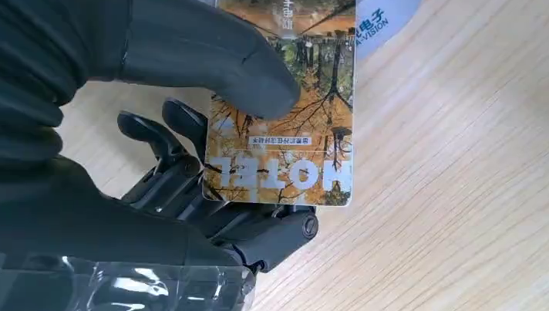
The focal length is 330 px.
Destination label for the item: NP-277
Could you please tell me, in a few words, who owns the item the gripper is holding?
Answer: Sorry, the photo can't show that.
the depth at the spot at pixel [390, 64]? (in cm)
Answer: Around 16.7 centimetres
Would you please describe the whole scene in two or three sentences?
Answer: A black robotic hand with jointed fingers is holding a card printed with an autumn forest and the word HOTEL. Beneath it is a pale surface with a wood grain. At the top edge, part of a light-coloured item with blue lettering can be seen.
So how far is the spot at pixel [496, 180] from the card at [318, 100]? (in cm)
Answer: Around 13.1 centimetres
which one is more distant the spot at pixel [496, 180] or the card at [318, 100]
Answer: The spot at pixel [496, 180]
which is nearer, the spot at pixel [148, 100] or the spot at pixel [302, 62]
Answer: The spot at pixel [302, 62]
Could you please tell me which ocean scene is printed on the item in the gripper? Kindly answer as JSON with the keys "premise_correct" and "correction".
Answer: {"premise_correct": false, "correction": "The print shows trees and orange autumn leaves, not an ocean scene."}
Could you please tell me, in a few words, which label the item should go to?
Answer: NP-277
